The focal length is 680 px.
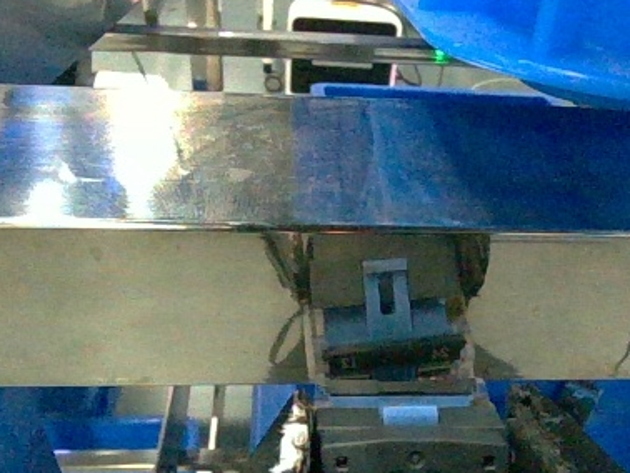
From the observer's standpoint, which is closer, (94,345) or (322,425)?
(322,425)

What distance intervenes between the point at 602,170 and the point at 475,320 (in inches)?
1.51

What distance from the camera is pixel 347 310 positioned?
11.1 cm

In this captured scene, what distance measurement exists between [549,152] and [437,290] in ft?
0.132

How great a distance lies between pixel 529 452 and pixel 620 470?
12 millimetres

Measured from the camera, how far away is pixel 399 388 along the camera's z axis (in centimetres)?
10.5

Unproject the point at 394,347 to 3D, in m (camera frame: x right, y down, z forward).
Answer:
(0.013, 0.018, 0.109)

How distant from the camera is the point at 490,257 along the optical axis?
0.370 ft

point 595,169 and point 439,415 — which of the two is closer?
point 439,415

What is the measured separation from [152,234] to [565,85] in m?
0.066

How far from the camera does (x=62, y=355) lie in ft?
0.387

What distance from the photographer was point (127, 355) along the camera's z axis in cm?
12.2

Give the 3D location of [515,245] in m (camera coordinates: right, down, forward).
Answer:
(0.034, 0.002, 0.113)

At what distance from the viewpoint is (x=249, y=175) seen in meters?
0.118

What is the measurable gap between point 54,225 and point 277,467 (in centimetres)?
5.1

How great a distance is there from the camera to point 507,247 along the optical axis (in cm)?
11.2

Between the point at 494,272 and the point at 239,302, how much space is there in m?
0.044

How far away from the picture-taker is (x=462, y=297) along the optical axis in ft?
0.381

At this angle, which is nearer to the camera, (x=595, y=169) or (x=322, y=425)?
(x=322, y=425)

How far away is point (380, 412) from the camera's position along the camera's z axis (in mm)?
95

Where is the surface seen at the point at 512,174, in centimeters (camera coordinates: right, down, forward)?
(3.7, -1.2, 12.4)
